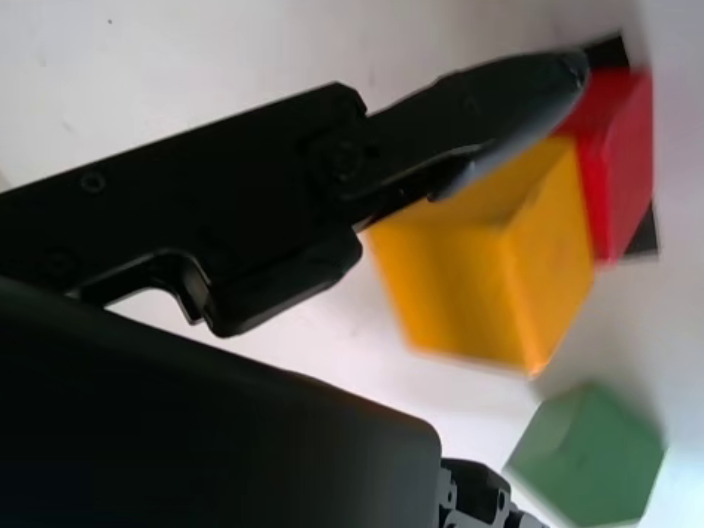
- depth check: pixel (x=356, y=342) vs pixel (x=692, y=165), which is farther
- pixel (x=356, y=342)
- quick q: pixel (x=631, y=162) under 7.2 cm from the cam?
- no
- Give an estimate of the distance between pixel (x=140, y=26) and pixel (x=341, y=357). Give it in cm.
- around 24.8 cm
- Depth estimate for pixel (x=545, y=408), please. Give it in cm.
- around 31.2 cm
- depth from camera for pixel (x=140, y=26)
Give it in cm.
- around 34.3 cm
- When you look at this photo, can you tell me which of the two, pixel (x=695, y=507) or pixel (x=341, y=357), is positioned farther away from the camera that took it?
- pixel (x=341, y=357)
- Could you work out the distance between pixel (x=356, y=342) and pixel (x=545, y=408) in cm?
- around 14.1 cm
